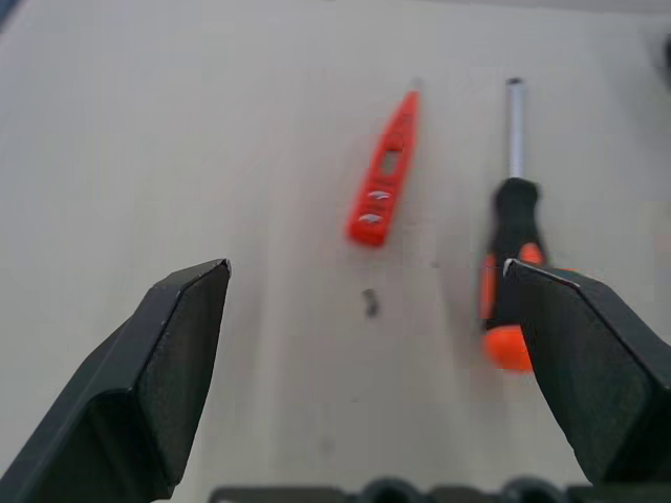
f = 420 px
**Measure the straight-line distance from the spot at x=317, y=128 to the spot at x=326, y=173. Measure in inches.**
Best guess: 1.2 in.

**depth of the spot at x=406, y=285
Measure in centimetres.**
Estimated at 16.4 cm.

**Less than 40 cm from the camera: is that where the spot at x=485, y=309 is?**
Yes

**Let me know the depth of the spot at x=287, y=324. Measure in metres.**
It's 0.154 m away.

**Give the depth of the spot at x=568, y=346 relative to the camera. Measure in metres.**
The camera is 0.077 m from the spot at x=568, y=346.

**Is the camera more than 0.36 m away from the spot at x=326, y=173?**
No

